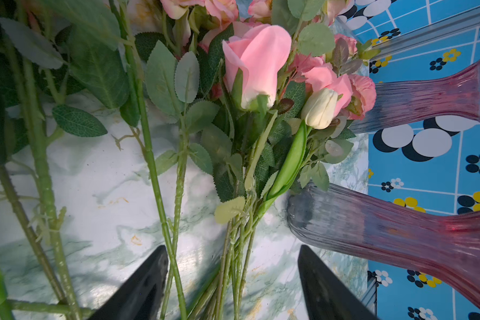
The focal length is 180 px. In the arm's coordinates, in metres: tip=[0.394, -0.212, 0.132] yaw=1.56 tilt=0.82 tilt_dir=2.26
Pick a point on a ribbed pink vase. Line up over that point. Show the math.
Ribbed pink vase: pixel (342, 221)
Where the gripper would land: (166, 213)
Gap right in the picture: about 0.251 m
Gap up in the picture: about -0.045 m
Picture right, in the arm's axes = (cos(yaw), sin(yaw)) = (cos(1.56), sin(1.56)) = (0.011, 1.000)
Picture up, in the arm's axes = (-sin(yaw), cos(yaw)) = (-1.000, 0.011)
Move = gap right * picture right + gap up * picture up = 0.251 * (0.011, 1.000) + (-0.045) * (-1.000, 0.011) = (0.048, 0.251) m
Goal = tip + move = (0.394, -0.212) + (0.048, 0.251) = (0.442, 0.039) m
Distance to move = sqrt(0.048^2 + 0.251^2) = 0.256 m
Lined up before the move (within 0.02 m)? 0.256 >= 0.02, so no
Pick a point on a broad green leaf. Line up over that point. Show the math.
Broad green leaf: pixel (75, 120)
Where the gripper would land: (166, 213)
Gap right in the picture: about -0.065 m
Gap up in the picture: about 0.074 m
Picture right, in the arm's axes = (cos(yaw), sin(yaw)) = (cos(1.56), sin(1.56)) = (0.011, 1.000)
Picture up, in the arm's axes = (-sin(yaw), cos(yaw)) = (-1.000, 0.011)
Move = gap right * picture right + gap up * picture up = -0.065 * (0.011, 1.000) + 0.074 * (-1.000, 0.011) = (-0.075, -0.064) m
Goal = tip + move = (0.394, -0.212) + (-0.075, -0.064) = (0.319, -0.276) m
Distance to move = sqrt((-0.075)^2 + (-0.064)^2) = 0.099 m
Lined up before the move (within 0.02 m)? 0.099 >= 0.02, so no
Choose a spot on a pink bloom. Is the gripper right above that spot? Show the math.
Pink bloom: pixel (257, 53)
Where the gripper would land: (166, 213)
Gap right in the picture: about 0.047 m
Gap up in the picture: about 0.125 m
Picture right, in the arm's axes = (cos(yaw), sin(yaw)) = (cos(1.56), sin(1.56)) = (0.011, 1.000)
Picture up, in the arm's axes = (-sin(yaw), cos(yaw)) = (-1.000, 0.011)
Move = gap right * picture right + gap up * picture up = 0.047 * (0.011, 1.000) + 0.125 * (-1.000, 0.011) = (-0.124, 0.048) m
Goal = tip + move = (0.394, -0.212) + (-0.124, 0.048) = (0.270, -0.164) m
Distance to move = sqrt((-0.124)^2 + 0.048^2) = 0.133 m
Lined up (within 0.02 m)? 0.133 >= 0.02, so no
